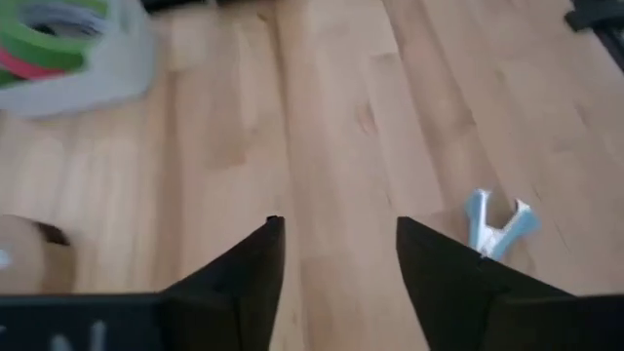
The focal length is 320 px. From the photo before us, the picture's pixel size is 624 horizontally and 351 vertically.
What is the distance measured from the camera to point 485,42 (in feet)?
1.123

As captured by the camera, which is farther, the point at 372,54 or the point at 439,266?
the point at 372,54

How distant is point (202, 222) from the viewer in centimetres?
30.5

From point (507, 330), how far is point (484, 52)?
14.11 inches

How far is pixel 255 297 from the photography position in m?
0.070

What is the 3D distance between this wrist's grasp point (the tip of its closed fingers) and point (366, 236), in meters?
0.174

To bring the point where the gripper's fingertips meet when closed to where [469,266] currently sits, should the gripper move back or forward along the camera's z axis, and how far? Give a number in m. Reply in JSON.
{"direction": "back", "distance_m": 0.040}

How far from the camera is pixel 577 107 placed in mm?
296

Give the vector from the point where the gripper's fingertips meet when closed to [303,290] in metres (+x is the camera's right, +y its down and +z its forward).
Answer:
(-0.019, 0.075, 0.157)

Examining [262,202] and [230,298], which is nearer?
[230,298]

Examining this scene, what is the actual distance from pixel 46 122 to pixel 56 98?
51mm

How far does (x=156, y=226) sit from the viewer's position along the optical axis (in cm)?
31.1

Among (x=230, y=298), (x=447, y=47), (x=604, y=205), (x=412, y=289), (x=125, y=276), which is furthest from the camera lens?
(x=447, y=47)

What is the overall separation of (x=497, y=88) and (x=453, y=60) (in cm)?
5.4

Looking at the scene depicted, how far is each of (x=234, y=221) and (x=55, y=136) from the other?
270 millimetres

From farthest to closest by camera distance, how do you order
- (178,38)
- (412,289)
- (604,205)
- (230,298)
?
(178,38) → (604,205) → (412,289) → (230,298)

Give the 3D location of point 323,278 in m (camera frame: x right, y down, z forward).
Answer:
(0.007, 0.085, 0.268)

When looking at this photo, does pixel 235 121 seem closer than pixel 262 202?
No

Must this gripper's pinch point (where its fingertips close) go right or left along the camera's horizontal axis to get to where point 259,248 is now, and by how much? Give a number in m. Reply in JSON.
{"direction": "left", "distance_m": 0.024}

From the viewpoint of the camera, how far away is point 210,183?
0.322 metres

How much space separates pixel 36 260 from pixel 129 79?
0.688 ft

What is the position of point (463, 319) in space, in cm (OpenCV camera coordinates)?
(3.2, 3.0, 6.8)

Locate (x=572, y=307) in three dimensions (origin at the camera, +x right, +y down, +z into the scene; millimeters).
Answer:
(35, 18, 42)

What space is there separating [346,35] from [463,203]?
23.6cm

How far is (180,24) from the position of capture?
430 millimetres

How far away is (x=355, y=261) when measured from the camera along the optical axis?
26.9 cm

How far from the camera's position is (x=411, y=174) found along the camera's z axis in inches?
11.57
